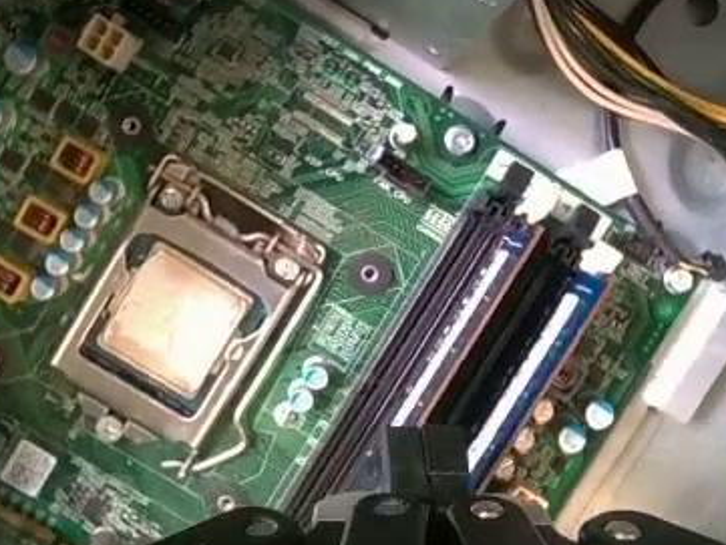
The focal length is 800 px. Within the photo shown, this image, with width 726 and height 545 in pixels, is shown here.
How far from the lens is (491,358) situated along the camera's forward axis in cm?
20.5

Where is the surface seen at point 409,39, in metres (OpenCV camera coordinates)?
(0.012, -0.062, 0.208)

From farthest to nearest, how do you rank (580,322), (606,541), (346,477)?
(346,477) → (580,322) → (606,541)

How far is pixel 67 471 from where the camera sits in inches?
8.62

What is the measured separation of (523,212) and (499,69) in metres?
0.046

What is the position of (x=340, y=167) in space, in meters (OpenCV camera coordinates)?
(-0.006, -0.028, 0.214)

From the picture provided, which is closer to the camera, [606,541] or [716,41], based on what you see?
[606,541]

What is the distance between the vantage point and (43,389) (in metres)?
0.216

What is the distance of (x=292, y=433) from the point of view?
22.1 cm

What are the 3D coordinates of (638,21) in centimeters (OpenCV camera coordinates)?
(7.8, -7.1, 22.1)

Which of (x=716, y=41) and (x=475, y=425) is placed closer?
(x=475, y=425)

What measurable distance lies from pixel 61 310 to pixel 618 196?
0.507 feet

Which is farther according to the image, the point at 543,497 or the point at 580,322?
the point at 543,497

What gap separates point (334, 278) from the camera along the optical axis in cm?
21.7

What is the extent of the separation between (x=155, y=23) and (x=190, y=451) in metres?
0.115

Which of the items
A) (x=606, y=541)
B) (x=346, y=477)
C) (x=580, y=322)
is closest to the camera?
(x=606, y=541)

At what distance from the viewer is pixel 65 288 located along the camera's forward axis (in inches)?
8.32

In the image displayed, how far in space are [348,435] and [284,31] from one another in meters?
0.110

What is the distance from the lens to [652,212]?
230mm

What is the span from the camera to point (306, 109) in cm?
21.2

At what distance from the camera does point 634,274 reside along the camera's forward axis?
222 mm

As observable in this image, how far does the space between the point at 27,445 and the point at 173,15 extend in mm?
123

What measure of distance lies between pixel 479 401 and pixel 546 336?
0.023 m
